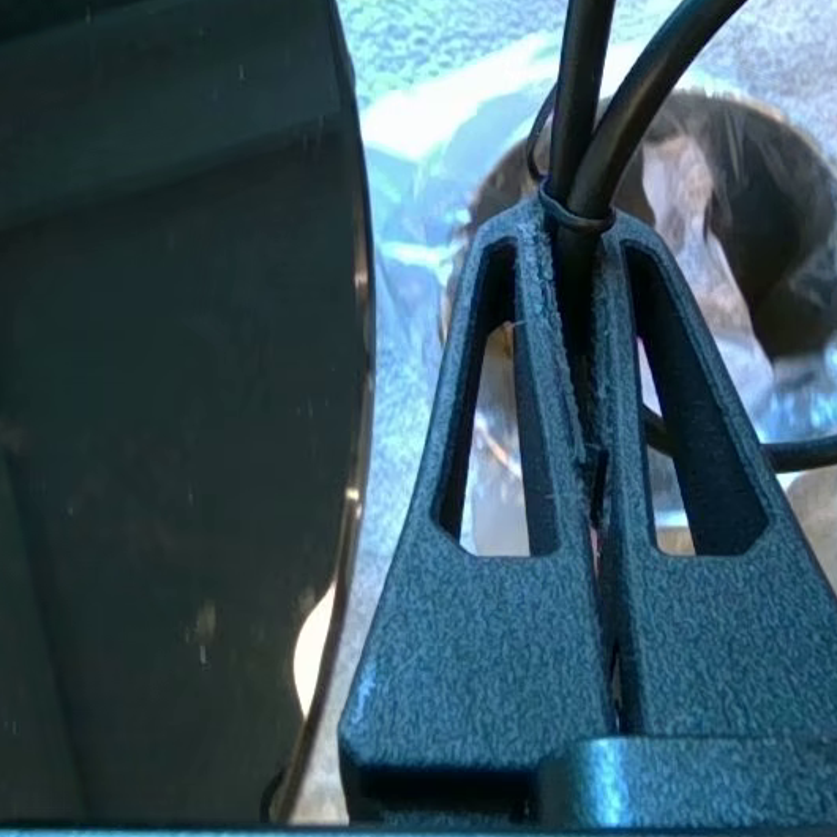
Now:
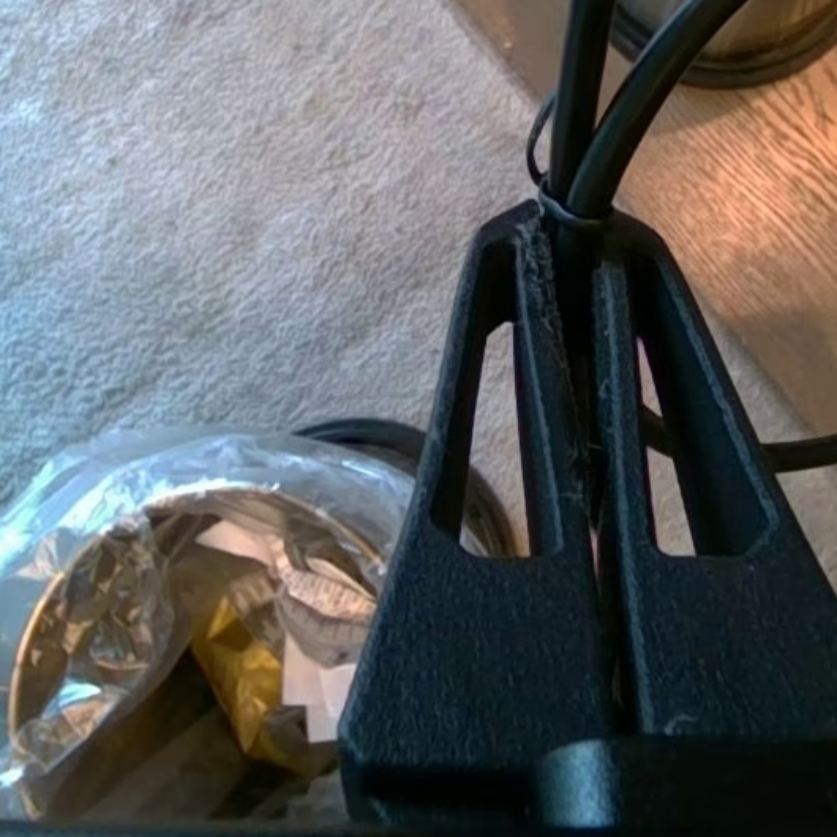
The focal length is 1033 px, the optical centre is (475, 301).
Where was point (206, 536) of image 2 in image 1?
[639, 165]
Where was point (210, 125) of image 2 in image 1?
out of view
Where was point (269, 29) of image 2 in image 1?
out of view
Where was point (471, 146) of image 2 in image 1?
out of view
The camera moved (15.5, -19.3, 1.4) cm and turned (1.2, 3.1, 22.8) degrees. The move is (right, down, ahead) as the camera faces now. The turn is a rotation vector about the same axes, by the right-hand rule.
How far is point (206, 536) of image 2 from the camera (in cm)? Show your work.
Match in image 1: (639, 165)
Lens distortion: small
Corrected for the turn = (639, 165) rotated by (-1.2, -3.1, -22.8) degrees = (523, 146)
Parallax in y = 146 - 536 = -390 px
Pixels from centre = 146 - 301 = -155 px
Depth = (focal length * move down - pixels from centre * move ahead) / parallax = (1033 * (-19.3) - (-155) * 1.4) / (-390) = (-19936.9 - (-217)) / (-390) = -19719.9 / (-390) = 50.6 cm
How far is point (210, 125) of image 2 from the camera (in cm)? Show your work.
Match in image 1: out of view, so can't triangulate
Depth ≈ 76.8 cm
